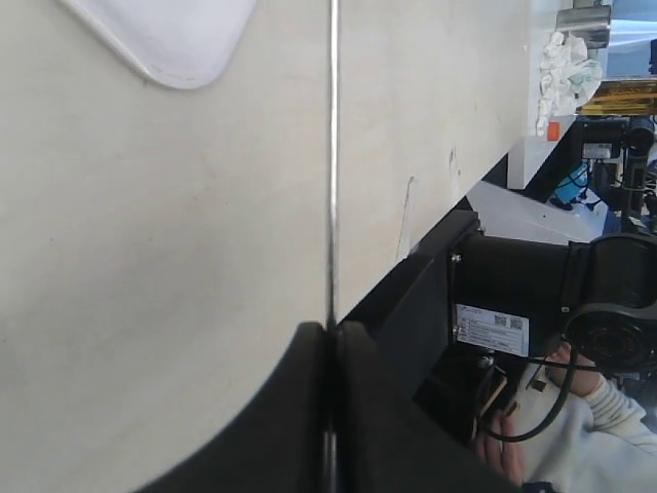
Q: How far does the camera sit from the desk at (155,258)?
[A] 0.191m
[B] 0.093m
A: A
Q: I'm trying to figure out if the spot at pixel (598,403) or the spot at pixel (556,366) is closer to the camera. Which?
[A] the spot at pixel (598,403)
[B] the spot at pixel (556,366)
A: B
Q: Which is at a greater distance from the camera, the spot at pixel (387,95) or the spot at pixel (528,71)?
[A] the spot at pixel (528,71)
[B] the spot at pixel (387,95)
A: A
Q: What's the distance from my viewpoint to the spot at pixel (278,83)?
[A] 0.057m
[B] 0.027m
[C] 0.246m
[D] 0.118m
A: C
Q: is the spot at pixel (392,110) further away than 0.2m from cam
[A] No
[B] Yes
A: B
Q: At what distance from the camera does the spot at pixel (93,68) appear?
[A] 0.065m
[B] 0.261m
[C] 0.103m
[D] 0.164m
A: D
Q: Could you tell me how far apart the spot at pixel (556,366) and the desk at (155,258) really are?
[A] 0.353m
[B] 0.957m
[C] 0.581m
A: A
